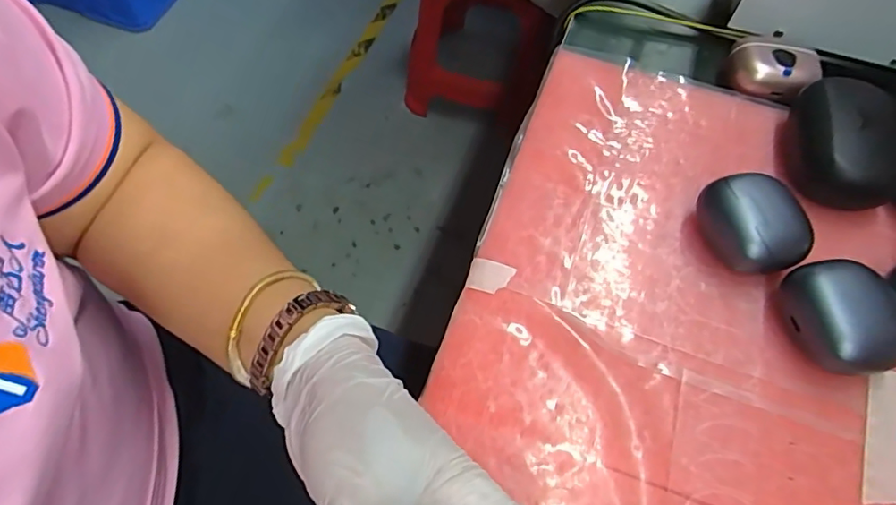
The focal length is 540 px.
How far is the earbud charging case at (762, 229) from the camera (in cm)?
29.4
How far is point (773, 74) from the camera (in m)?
0.367
